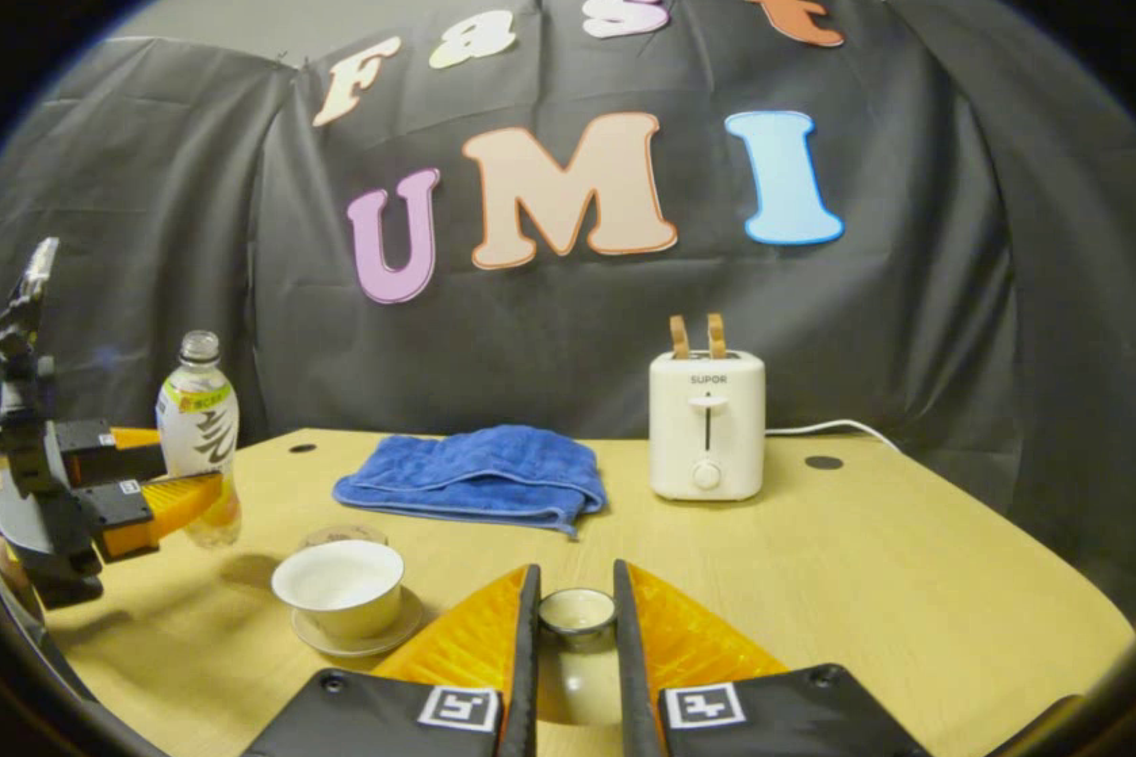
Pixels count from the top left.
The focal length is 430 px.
- From the camera's view, to reach the cup, which way must the white toaster travel horizontally?
- left
- Considering the location of the white toaster at (708,389), what displacement along the camera's left/right, up/down and forward/back would the blue towel at (509,474) need to reach it? In mm, please.
- right: 196 mm, up: 101 mm and back: 48 mm
- which direction in depth does the cup travel to get to the white toaster: farther from the camera or closer to it?
- farther
- Is the white toaster too wide for a parallel gripper with a 300 mm stroke? Answer yes or no.
- no
- Up or down: where is the white toaster in the image relative to the cup?
- up
